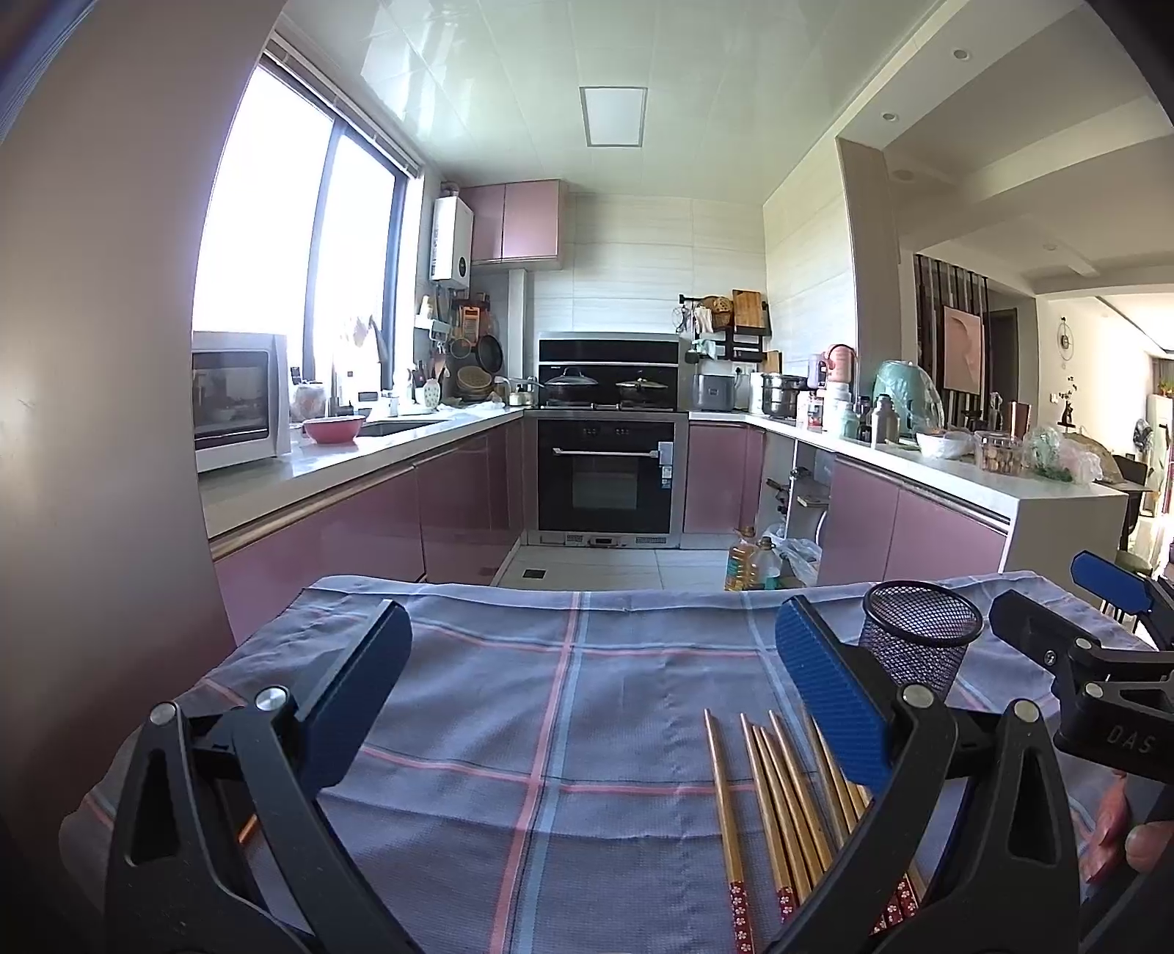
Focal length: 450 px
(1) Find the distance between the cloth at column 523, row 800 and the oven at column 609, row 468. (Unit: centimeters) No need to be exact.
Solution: 230 centimeters
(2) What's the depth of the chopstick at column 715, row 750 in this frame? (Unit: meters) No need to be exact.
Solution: 0.22 meters
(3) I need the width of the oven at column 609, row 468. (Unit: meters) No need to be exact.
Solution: 0.81 meters
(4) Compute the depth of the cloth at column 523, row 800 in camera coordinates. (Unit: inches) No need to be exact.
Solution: 7 inches
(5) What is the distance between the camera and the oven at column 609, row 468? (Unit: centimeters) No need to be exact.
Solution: 248 centimeters
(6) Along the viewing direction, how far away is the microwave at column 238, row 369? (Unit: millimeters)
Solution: 610 millimeters
